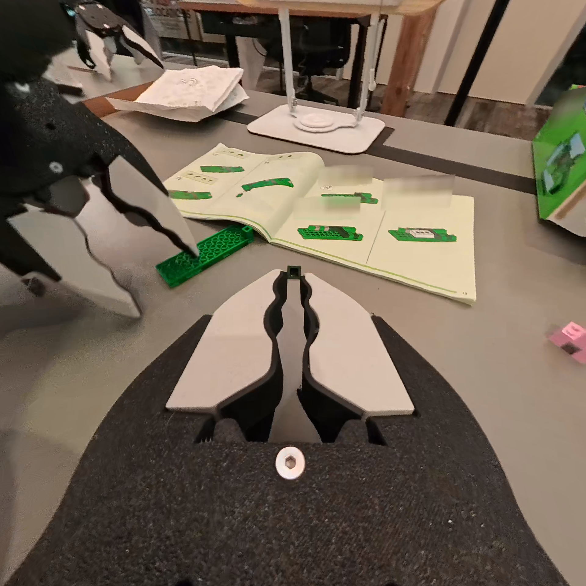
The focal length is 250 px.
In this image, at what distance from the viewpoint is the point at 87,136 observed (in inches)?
6.26

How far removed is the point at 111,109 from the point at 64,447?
2.065 feet

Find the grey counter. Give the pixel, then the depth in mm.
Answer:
(464,342), 193 mm

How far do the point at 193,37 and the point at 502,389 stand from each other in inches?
236.43

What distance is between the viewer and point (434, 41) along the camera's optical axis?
8.397 feet

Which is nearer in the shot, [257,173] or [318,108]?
[257,173]

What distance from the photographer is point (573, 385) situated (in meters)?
0.172

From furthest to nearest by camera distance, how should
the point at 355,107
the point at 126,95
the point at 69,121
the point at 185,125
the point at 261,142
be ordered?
1. the point at 355,107
2. the point at 126,95
3. the point at 185,125
4. the point at 261,142
5. the point at 69,121

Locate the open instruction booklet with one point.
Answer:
(333, 215)

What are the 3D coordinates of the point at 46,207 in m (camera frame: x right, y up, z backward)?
(-0.156, 0.054, -0.156)

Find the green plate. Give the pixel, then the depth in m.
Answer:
(206, 252), 0.246 m

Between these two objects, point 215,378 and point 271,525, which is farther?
point 215,378

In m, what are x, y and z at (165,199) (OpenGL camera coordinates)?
(-0.104, 0.077, -0.201)

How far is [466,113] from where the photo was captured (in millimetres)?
2455

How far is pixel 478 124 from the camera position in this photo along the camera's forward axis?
227.5cm

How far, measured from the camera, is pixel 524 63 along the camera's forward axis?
240.8 centimetres

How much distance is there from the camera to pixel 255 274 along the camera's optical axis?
0.237 m

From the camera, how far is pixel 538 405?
16.4cm

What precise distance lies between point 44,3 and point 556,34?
3.937m

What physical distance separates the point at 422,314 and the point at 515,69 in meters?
3.832
